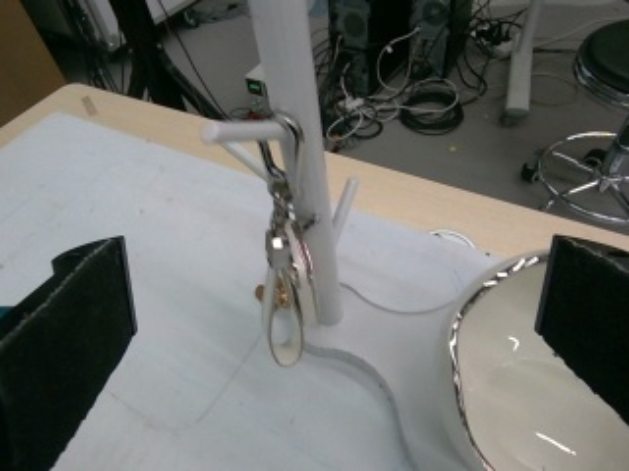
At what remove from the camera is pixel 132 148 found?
19.82 inches

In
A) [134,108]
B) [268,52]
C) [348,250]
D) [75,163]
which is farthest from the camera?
[134,108]

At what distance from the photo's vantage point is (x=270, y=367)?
30.9 cm

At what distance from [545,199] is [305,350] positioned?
110.2cm

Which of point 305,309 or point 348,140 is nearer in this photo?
point 305,309

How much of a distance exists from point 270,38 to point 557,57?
185.1 cm

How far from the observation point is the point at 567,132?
4.500 ft

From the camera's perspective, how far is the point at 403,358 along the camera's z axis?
29.2 cm

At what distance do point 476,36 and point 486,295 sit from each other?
182.4 cm

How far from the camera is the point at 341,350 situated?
0.985ft

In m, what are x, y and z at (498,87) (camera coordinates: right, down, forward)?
(0.655, -0.531, 1.565)

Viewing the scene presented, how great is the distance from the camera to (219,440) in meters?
0.279

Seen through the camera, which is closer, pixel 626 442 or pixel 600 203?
pixel 626 442

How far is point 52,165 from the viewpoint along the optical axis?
497 mm

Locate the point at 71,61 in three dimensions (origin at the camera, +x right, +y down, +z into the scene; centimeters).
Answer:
(-124.5, -89.2, 209.9)

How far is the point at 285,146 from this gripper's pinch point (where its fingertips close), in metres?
0.089

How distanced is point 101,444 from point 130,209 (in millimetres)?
233

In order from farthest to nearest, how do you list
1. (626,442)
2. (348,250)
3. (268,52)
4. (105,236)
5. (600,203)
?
(600,203) → (105,236) → (348,250) → (626,442) → (268,52)

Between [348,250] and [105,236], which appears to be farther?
[105,236]

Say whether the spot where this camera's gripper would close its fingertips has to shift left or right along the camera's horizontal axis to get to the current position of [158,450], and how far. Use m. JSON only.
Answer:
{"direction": "left", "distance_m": 0.107}

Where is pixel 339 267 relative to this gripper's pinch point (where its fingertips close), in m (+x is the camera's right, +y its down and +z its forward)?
(0.018, 0.019, 0.246)

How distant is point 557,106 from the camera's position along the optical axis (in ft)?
4.784

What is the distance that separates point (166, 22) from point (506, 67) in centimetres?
162.1

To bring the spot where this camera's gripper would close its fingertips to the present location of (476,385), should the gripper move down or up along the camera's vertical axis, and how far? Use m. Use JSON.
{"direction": "down", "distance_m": 0.081}

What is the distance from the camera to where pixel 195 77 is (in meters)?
1.869

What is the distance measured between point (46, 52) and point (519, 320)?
6.876ft

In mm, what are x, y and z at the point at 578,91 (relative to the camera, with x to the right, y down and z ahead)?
(891, -489, 1494)
